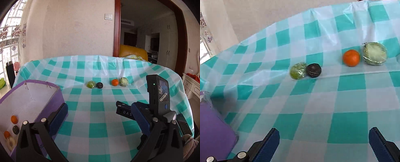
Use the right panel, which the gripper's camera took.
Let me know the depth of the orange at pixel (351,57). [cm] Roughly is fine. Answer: The depth of the orange at pixel (351,57) is 28cm.
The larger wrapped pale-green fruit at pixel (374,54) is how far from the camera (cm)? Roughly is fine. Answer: The z-distance from the camera to the larger wrapped pale-green fruit at pixel (374,54) is 25cm.
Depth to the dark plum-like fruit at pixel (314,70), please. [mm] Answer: In camera coordinates, the dark plum-like fruit at pixel (314,70) has a depth of 308mm.
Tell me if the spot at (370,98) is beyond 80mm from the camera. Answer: Yes
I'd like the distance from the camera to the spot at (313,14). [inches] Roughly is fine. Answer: Relative to the camera, the spot at (313,14) sits at a depth of 15in.
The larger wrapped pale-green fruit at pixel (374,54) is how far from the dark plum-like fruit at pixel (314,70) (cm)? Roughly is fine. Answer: Straight-line distance, the dark plum-like fruit at pixel (314,70) to the larger wrapped pale-green fruit at pixel (374,54): 15cm.
